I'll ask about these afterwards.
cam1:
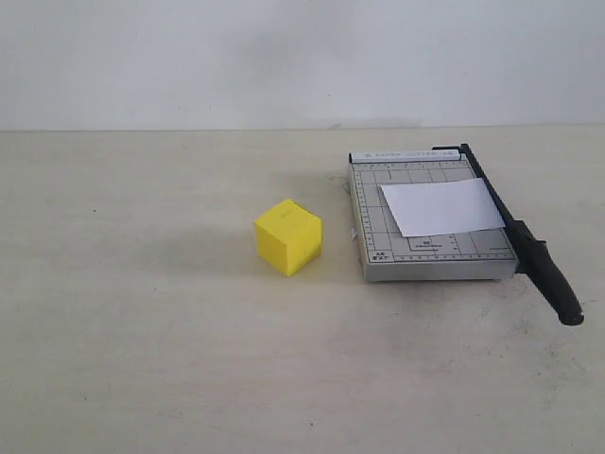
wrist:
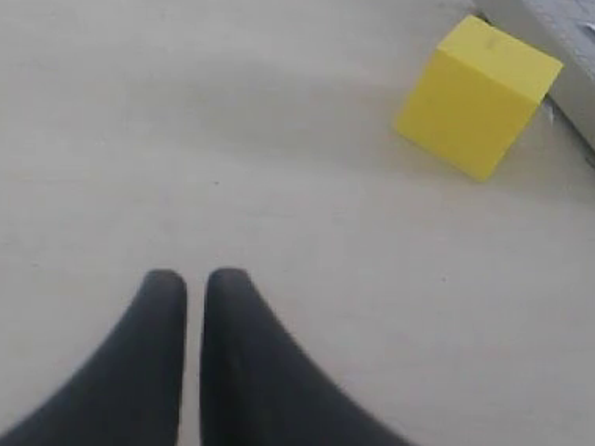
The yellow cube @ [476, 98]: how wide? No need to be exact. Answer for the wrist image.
About 61 mm
